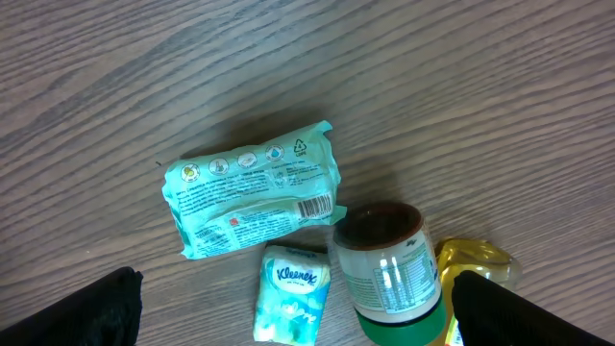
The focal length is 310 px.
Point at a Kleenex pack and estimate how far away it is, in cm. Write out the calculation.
Location: (293, 292)
Opposite edges: (258, 291), (325, 301)
Size in pixels = sqrt((325 - 258)**2 + (301 - 291)**2) = 68 px
Real size ~ 5.2 cm
Distance from the camera = focal length * real size / size in pixels = 310 * 5.2 / 68 = 23.7 cm
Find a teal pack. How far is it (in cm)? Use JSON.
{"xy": [252, 201], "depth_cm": 21.8}
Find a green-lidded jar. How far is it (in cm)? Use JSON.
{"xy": [386, 274], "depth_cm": 19.5}
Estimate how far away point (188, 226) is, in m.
0.214
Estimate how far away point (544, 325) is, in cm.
6.2
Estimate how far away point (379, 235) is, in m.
0.206
